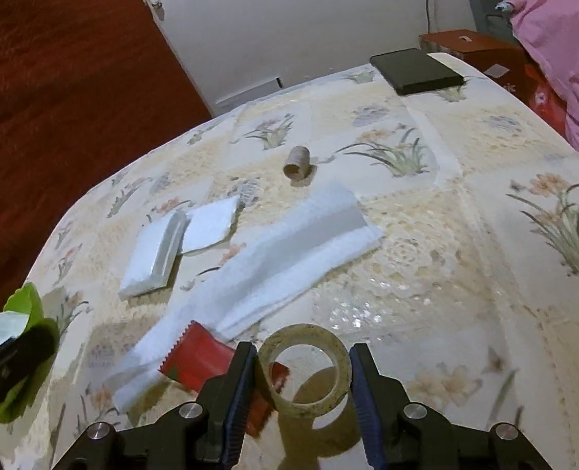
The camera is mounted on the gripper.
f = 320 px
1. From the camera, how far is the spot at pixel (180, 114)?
about 1.43 metres
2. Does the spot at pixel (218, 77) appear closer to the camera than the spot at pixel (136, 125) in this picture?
no
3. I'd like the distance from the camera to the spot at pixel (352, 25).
about 1.31 metres
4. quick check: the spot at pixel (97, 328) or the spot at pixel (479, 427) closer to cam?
the spot at pixel (479, 427)
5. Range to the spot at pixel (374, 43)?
about 1.35 metres
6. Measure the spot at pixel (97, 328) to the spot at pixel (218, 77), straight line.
about 1.71 metres
